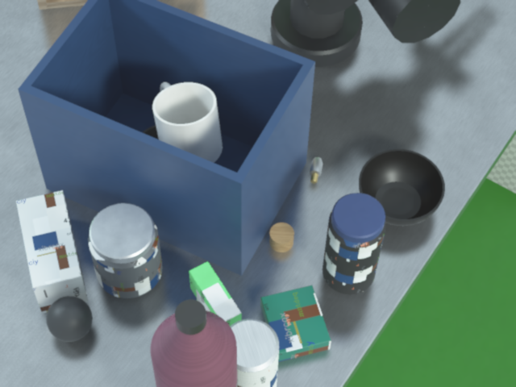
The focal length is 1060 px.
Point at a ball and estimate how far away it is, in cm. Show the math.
Pixel: (69, 318)
Endpoints: (46, 318), (92, 318)
Apparent size = 92 - 46 = 46 px
True size: about 5.6 cm
Distance = focal length * true size / apparent size = 1060 * 5.6 / 46 = 129.0 cm
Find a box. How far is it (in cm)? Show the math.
Pixel: (51, 249)
Endpoints: (38, 196), (61, 297)
Apparent size = sqrt((61 - 38)^2 + (297 - 196)^2) = 104 px
True size: about 13.6 cm
Distance = focal length * true size / apparent size = 1060 * 13.6 / 104 = 138.6 cm
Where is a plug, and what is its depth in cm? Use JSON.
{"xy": [315, 169], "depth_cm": 146.2}
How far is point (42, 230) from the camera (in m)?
1.339
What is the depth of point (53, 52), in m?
1.305
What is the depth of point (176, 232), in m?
1.377
